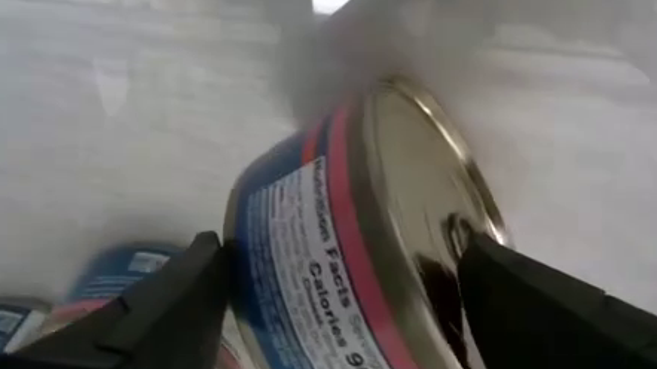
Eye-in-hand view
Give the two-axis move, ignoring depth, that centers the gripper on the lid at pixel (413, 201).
Right by 1.4 centimeters; up by 1.6 centimeters.

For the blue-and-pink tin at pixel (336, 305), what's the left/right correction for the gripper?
Left by 0.3 centimeters.

